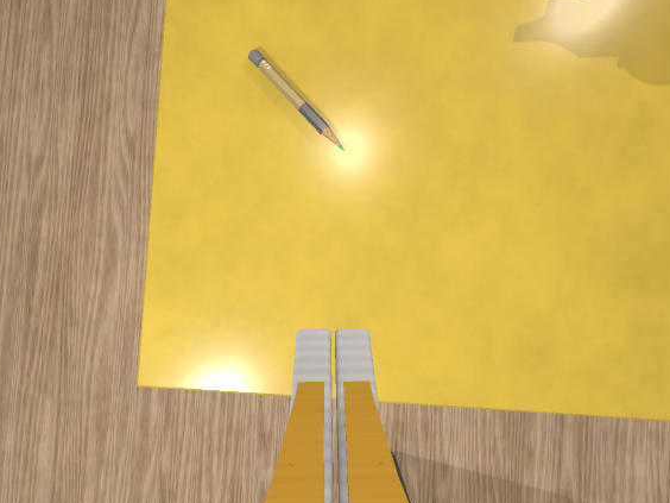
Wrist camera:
### What distance separates the spot at (49,358) from the camera? Answer in millimetres. Use a full sentence.
The depth of the spot at (49,358) is 952 millimetres.

### Looking at this photo, what's the depth of the pencil at pixel (292,96)? Answer in millimetres. Use a full sentence.
From the lens, the pencil at pixel (292,96) is about 321 millimetres away.

### Please estimate how far the spot at (536,321) lies from the pencil at pixel (292,96). Answer in millimetres. Use a full sentence.
The Euclidean distance from the spot at (536,321) to the pencil at pixel (292,96) measures 271 millimetres.

### Which has the lower depth value, the spot at (88,238) or the spot at (273,68)? Use a full sentence.
Between the spot at (88,238) and the spot at (273,68), the one that comes first in depth is the spot at (273,68).

